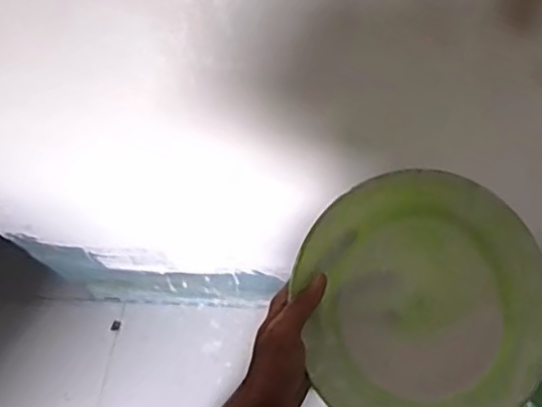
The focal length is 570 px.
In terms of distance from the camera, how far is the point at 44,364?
5.167ft

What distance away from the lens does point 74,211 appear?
1133mm

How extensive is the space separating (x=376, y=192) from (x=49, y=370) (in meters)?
1.266

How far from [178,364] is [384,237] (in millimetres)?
1094

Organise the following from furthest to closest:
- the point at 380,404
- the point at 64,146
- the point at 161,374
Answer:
the point at 161,374 > the point at 64,146 > the point at 380,404

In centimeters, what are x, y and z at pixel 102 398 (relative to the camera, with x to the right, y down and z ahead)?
(-35.3, 42.4, 151.7)

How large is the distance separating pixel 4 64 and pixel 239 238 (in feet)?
1.668

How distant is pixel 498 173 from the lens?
579mm

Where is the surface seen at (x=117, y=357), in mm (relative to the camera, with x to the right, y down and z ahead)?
(-332, 342, 1544)

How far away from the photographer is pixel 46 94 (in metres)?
1.040

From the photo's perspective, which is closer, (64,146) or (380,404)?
(380,404)

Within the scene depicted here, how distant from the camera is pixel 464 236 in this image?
1.647 ft

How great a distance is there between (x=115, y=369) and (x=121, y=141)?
642 millimetres

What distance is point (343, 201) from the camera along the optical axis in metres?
0.501

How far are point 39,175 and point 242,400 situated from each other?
742 millimetres

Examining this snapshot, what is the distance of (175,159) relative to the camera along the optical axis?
3.814 feet

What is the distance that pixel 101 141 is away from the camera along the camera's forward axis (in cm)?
111.3

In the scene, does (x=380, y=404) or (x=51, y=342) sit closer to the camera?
(x=380, y=404)

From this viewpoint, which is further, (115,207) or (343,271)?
(115,207)

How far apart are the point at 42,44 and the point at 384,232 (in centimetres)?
72.1

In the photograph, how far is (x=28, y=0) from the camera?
931 mm

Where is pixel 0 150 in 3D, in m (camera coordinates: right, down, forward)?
(-0.422, -0.099, 1.047)

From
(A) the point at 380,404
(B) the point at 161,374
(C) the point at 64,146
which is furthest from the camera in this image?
(B) the point at 161,374
